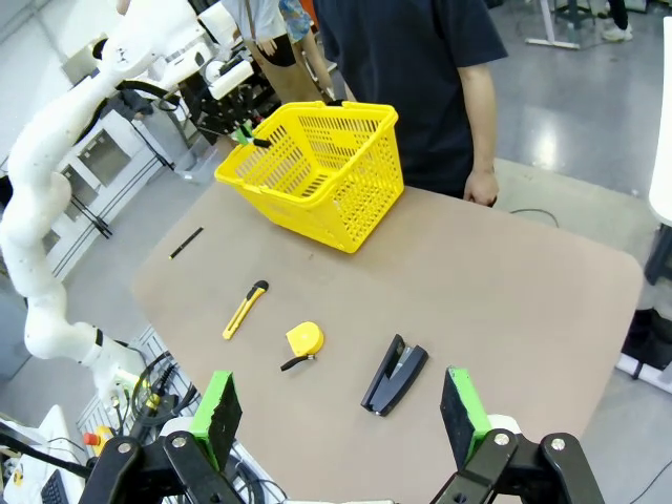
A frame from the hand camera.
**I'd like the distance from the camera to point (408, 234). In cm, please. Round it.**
About 71 cm

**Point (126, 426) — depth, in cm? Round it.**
About 87 cm

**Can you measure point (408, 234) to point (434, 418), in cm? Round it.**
About 35 cm

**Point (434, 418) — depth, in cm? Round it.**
About 49 cm

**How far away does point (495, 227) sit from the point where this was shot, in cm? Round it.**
About 64 cm

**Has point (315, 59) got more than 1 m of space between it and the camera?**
Yes

